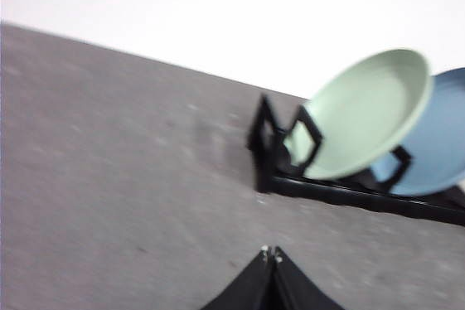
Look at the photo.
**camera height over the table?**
0.218 metres

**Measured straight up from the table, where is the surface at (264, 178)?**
0.016 metres

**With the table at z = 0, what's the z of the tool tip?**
0.131 metres

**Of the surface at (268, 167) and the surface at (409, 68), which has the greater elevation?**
the surface at (409, 68)

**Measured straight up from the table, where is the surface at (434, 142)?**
0.086 metres

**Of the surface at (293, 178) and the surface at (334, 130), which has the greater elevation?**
the surface at (334, 130)

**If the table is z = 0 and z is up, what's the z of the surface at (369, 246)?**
0.000 metres

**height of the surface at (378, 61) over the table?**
0.152 metres

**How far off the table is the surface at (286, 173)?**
0.021 metres

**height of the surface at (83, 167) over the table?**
0.000 metres

